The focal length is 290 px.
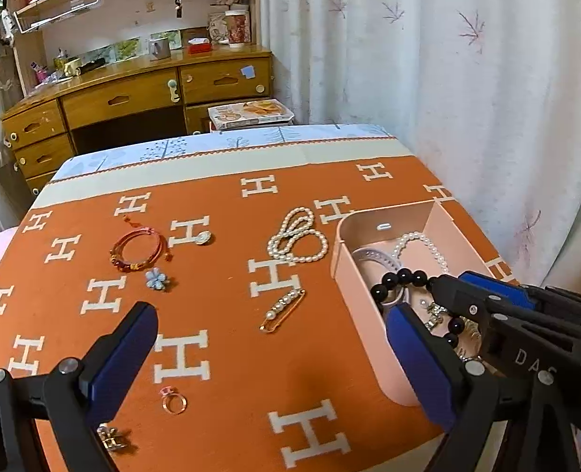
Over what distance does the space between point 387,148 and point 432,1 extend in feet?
0.886

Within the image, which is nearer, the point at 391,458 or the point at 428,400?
the point at 428,400

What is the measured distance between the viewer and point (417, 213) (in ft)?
0.952

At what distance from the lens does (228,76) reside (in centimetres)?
92.9

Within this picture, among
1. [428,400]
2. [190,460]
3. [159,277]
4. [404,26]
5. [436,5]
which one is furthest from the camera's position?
[404,26]

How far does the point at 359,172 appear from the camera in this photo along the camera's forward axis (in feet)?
1.347

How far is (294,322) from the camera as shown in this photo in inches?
9.35

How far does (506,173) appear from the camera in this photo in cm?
30.6

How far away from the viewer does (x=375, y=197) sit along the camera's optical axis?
0.368 meters

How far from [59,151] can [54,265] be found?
0.990 metres

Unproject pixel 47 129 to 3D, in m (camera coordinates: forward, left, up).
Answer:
(0.796, 0.966, 0.422)

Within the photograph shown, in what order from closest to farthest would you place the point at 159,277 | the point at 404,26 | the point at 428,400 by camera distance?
the point at 428,400 → the point at 159,277 → the point at 404,26

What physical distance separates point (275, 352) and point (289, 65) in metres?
0.932

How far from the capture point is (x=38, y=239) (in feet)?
0.947

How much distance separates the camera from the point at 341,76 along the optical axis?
643 mm

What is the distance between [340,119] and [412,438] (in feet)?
2.275

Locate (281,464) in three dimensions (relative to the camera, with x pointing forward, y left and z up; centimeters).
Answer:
(15.2, 0.3, -15.5)

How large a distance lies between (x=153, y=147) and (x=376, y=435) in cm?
52.9

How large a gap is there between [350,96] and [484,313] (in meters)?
0.602

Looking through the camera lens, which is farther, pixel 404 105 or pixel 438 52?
pixel 404 105

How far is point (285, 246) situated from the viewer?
11.86 inches

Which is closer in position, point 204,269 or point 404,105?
point 204,269

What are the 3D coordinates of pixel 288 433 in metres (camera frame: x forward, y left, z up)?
(0.170, -0.001, -0.138)
